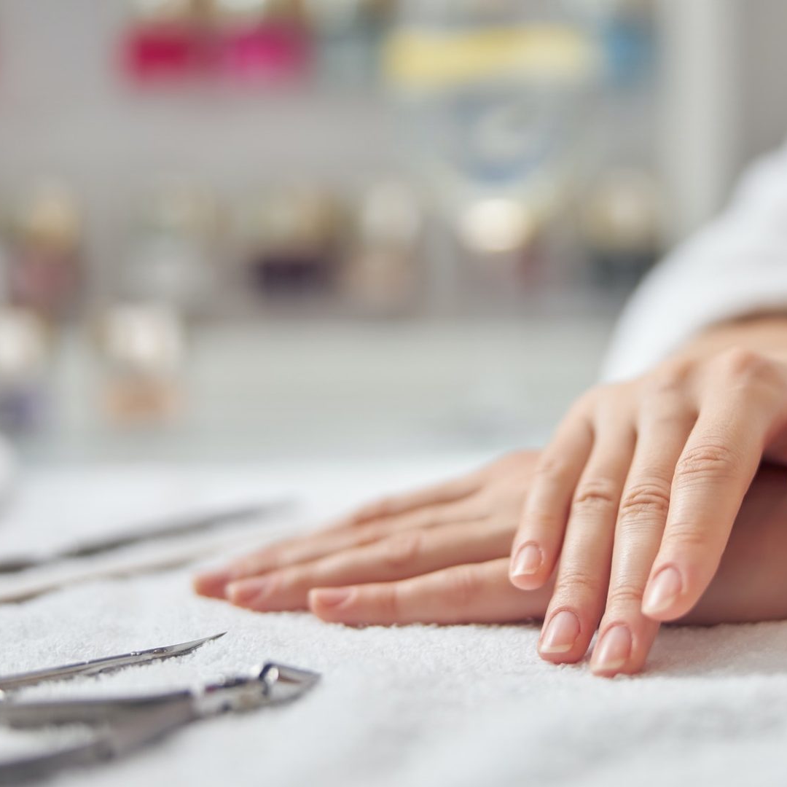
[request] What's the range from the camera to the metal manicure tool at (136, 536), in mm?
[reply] about 357 mm
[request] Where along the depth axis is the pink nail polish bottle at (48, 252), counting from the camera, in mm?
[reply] about 844 mm
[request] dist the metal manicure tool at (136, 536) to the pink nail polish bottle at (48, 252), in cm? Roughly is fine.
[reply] about 54 cm
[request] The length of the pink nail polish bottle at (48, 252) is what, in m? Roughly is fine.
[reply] about 0.08 m
